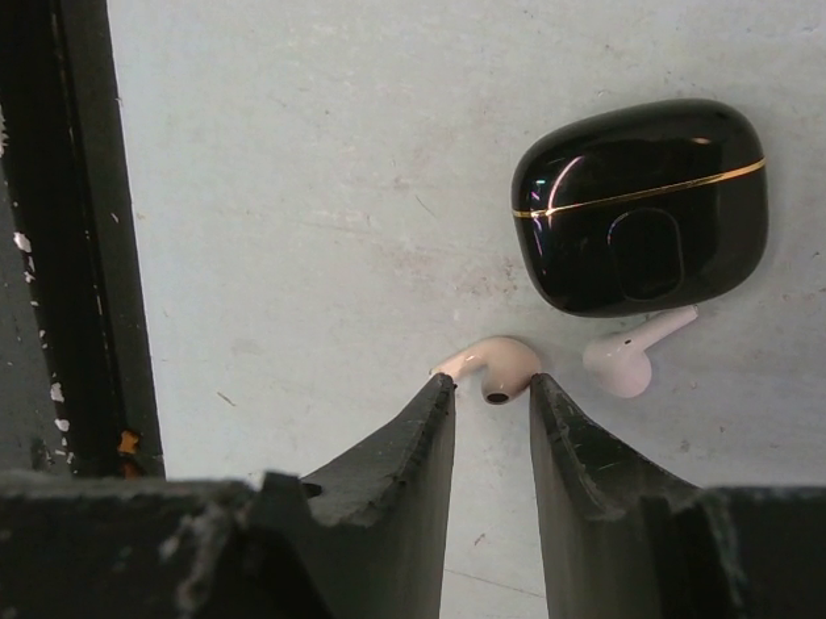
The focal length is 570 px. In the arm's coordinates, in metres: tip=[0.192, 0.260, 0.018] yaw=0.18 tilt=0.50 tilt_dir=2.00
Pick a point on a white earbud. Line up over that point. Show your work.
White earbud: at (616, 360)
Spot straight below the gripper: (488, 383)
Error right in the picture: about 0.032 m
Error up in the picture: about 0.009 m
Picture right, in the arm's axes = (cos(yaw), sin(yaw)) = (cos(0.18), sin(0.18)) = (0.984, 0.179)
Picture up, in the arm's axes = (-sin(yaw), cos(yaw)) = (-0.179, 0.984)
Move = error right * picture right + error up * picture up = 0.032 * (0.984, 0.179) + 0.009 * (-0.179, 0.984) = (0.030, 0.015) m
Goal = tip + move = (0.192, 0.260) + (0.030, 0.015) = (0.222, 0.275) m
Length of the move = sqrt(0.030^2 + 0.015^2) = 0.034 m
Lined up before moving (within 0.02 m)? 0.034 >= 0.02, so no
